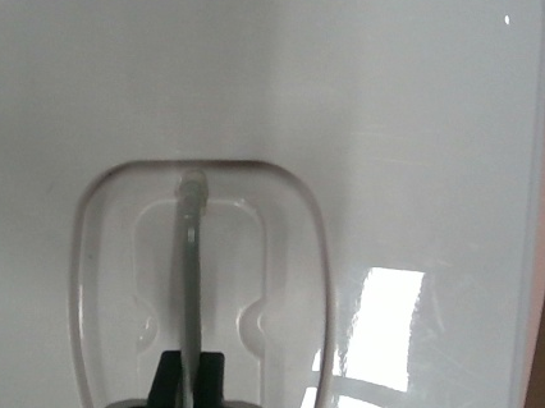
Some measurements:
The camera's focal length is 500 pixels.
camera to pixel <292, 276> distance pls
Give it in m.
0.18 m.

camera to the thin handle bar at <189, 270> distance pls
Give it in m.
0.17 m.

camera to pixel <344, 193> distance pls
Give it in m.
0.17 m.

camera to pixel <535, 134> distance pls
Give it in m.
0.17 m.

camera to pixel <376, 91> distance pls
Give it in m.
0.17 m.

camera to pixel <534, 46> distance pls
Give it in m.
0.17 m.

